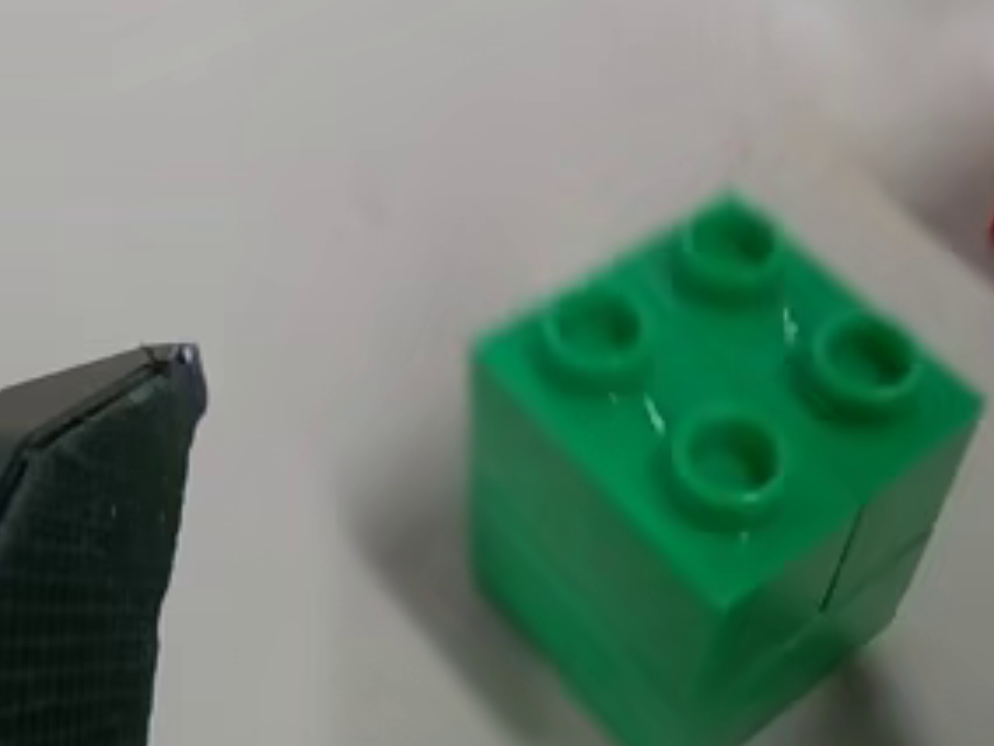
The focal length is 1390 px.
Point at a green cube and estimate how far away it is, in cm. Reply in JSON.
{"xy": [712, 467], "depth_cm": 11.0}
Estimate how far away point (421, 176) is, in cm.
17.6
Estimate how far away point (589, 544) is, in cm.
11.3
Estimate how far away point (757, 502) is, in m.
0.104
